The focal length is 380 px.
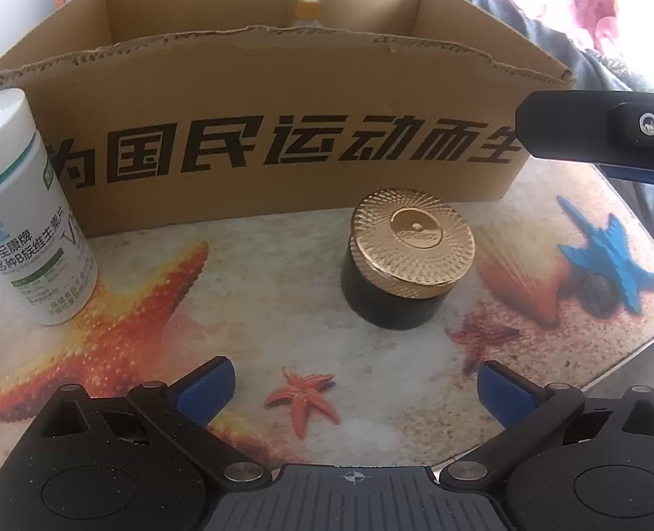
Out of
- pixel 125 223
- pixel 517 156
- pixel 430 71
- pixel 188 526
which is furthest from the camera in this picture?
pixel 517 156

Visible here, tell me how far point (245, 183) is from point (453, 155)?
112 mm

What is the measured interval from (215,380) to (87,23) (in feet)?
0.878

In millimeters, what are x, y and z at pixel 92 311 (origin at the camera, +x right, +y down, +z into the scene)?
(-116, 22, 159)

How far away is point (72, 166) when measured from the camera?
0.141 m

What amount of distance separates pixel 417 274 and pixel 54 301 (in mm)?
160

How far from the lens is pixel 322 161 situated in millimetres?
182

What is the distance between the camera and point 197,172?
168 mm

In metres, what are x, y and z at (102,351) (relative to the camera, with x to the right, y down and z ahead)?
(-0.103, 0.038, 0.148)

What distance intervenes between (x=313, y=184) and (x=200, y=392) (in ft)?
0.401

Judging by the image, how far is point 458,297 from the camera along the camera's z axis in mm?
190

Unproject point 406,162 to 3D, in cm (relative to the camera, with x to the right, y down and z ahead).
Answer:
(4.2, -5.5, 19.4)

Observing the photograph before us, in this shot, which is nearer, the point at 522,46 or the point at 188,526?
the point at 188,526

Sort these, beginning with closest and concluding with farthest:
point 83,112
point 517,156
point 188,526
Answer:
point 188,526 → point 83,112 → point 517,156

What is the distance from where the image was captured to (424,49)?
0.136 metres

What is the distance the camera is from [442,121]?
172 mm

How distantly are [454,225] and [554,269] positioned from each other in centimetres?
10.5

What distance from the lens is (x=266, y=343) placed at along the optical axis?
6.43 inches

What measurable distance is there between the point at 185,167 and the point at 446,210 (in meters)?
0.122

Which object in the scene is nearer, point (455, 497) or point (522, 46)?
point (455, 497)

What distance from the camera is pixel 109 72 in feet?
0.370

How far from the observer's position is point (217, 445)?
0.069 meters
